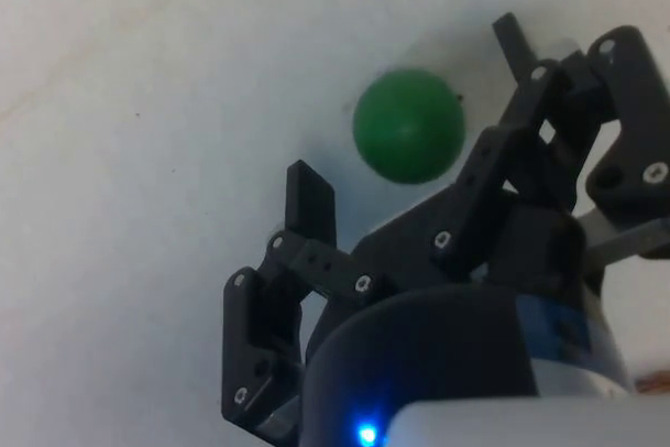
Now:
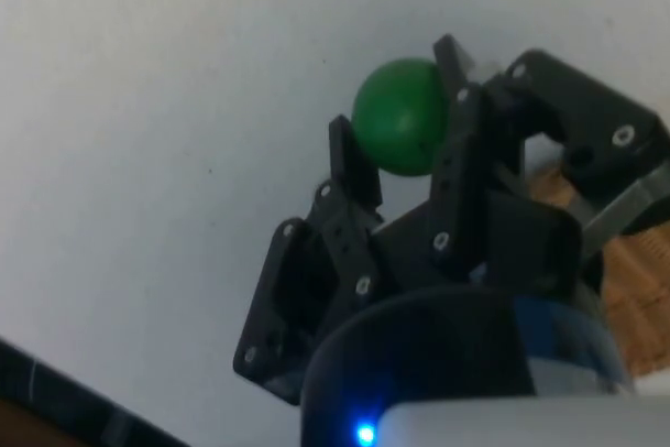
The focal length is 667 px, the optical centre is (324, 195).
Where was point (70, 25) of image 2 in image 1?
[63, 267]
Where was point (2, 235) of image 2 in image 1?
out of view
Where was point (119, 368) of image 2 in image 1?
out of view
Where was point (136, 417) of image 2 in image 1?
out of view
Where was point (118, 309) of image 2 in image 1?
out of view
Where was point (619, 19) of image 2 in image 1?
out of view
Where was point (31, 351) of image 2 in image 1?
out of view
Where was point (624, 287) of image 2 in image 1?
out of view
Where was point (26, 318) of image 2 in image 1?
out of view
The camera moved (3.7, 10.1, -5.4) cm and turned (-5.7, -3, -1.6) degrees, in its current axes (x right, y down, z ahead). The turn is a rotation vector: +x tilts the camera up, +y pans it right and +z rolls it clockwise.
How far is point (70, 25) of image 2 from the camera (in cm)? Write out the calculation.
In image 1: (63, 267)
Lens distortion: small
With the camera's turn undone = (63, 267) rotated by (5.7, 3, 1.6) degrees = (103, 193)
Shift in y = 193 - 25 = 168 px
Pixels from centre = 193 - 195 = -2 px
Depth = (focal length * move down - pixels from centre * move ahead) / shift = (667 * 10.1 - (-2) * (-5.4)) / 168 = (6736.7 - 10.8) / 168 = 6725.9 / 168 = 40.0 cm
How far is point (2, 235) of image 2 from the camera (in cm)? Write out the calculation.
In image 1: out of view, so can't triangulate
Depth: about 54.7 cm
